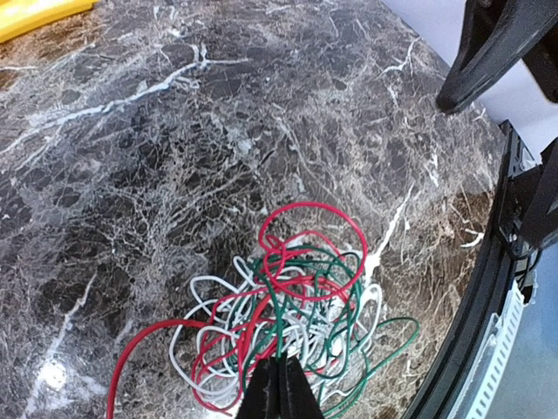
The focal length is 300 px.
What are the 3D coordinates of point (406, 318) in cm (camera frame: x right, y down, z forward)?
(11.2, 8.9, 21.9)

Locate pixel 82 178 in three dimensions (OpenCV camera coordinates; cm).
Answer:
(-12.6, -2.1, 17.1)

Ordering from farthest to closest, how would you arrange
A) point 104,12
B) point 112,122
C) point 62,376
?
point 104,12, point 112,122, point 62,376

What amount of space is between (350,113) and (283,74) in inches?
2.91

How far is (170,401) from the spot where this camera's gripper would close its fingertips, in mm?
103

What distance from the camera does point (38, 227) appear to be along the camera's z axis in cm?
15.1

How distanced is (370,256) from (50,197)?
0.237 metres

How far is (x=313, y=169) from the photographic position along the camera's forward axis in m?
0.234

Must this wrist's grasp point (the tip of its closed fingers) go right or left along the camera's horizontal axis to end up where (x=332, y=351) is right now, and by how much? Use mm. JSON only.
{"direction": "right", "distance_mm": 39}

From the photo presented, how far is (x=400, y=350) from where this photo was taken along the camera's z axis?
0.683 feet

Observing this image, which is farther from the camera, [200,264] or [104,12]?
[104,12]

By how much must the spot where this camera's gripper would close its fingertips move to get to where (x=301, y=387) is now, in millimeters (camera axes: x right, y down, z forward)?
(6, -6, -21)

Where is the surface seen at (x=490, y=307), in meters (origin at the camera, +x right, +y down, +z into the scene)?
(0.245, 0.108, 0.261)

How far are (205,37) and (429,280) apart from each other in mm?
304

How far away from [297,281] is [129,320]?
10.5 centimetres

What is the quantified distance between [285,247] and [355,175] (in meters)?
0.094

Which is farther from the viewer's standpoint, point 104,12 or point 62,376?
point 104,12

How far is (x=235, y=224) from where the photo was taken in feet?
0.648

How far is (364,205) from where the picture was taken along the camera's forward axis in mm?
240

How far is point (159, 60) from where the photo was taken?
0.721ft

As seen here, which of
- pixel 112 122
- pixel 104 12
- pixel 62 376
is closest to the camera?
pixel 62 376

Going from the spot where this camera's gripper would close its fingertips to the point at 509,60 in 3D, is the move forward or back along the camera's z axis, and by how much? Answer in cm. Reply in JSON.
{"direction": "back", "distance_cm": 2.7}

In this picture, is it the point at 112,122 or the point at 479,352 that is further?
the point at 479,352

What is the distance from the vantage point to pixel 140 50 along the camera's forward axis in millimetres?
217

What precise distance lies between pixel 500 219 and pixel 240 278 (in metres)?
0.332

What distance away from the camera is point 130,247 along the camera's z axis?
6.68 inches

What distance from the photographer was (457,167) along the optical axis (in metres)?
0.311
